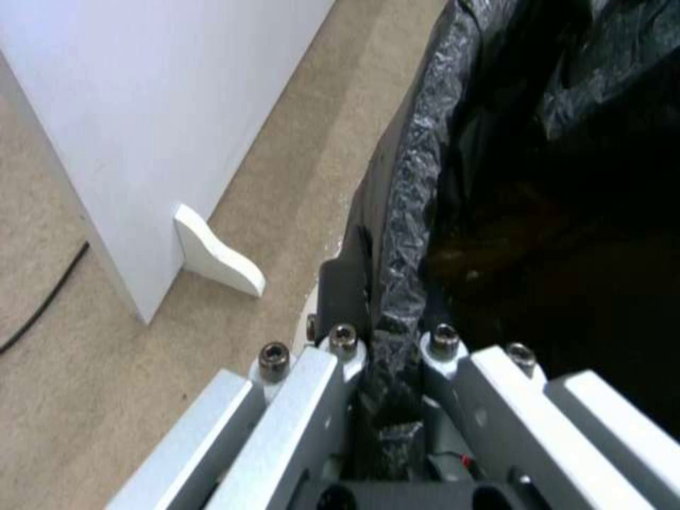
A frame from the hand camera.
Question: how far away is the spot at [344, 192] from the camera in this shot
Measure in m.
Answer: The spot at [344, 192] sits about 0.729 meters away.

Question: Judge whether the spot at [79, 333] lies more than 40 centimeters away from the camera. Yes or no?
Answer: Yes

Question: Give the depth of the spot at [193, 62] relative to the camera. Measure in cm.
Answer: Somewhere near 48.3 centimeters.

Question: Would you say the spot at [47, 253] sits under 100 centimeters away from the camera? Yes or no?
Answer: Yes

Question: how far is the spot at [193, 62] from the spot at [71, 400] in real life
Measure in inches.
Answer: Estimated: 15.7 inches.

